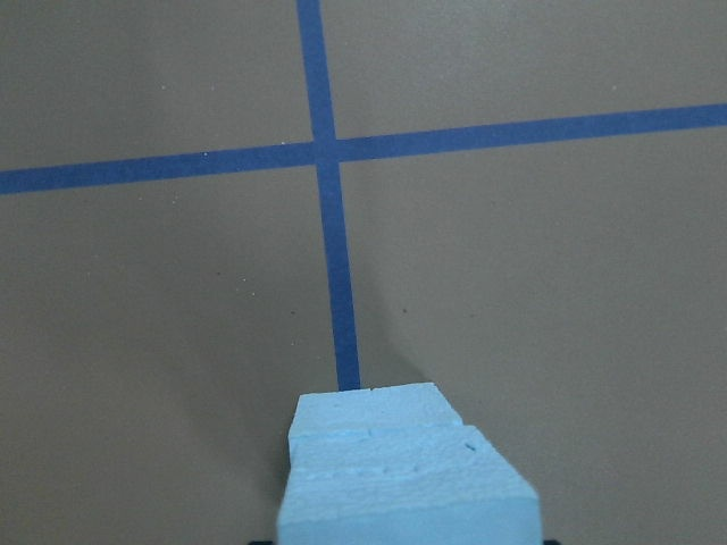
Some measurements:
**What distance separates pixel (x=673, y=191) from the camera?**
23.3 cm

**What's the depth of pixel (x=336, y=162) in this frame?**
22.7 cm

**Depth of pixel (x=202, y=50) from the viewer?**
22.4 cm

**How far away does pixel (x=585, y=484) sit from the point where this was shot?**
23.4 cm

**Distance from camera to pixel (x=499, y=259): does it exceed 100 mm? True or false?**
true

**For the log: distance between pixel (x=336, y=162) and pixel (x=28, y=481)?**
19.0 cm

